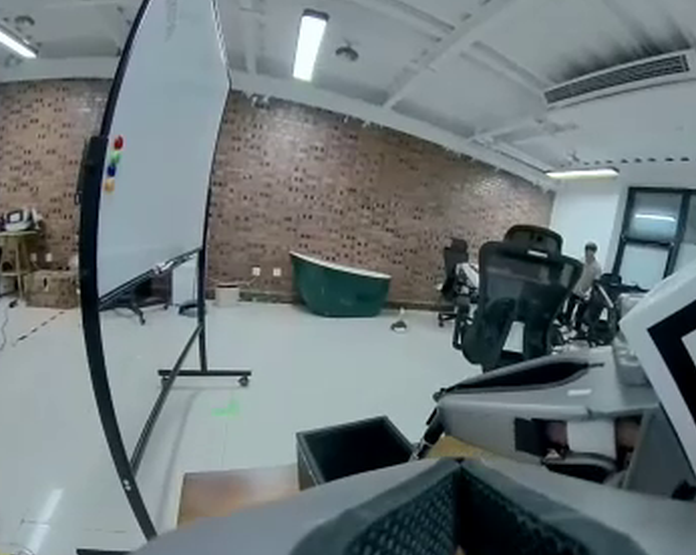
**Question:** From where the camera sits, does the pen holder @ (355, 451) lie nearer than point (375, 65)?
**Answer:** Yes.

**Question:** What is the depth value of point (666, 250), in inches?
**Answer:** 112.9 inches.

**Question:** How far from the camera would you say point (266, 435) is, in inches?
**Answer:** 58.5 inches.

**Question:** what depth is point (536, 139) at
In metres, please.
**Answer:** 3.670 metres.

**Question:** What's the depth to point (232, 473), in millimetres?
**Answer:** 337 millimetres.

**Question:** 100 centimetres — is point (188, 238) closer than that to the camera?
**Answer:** No.

